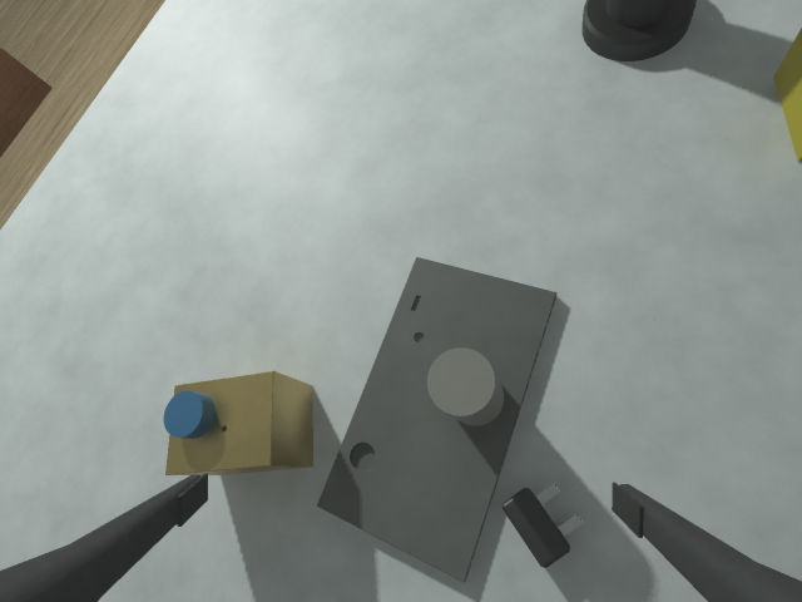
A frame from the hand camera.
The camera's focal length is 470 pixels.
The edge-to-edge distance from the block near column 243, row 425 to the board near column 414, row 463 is 0.7 inches.
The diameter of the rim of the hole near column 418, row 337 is 0.3 inches.
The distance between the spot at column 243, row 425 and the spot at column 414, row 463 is 4.9 inches.
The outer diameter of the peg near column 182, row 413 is 1.3 inches.
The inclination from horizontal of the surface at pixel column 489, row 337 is 0°.
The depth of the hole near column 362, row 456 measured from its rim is 0.2 inches.
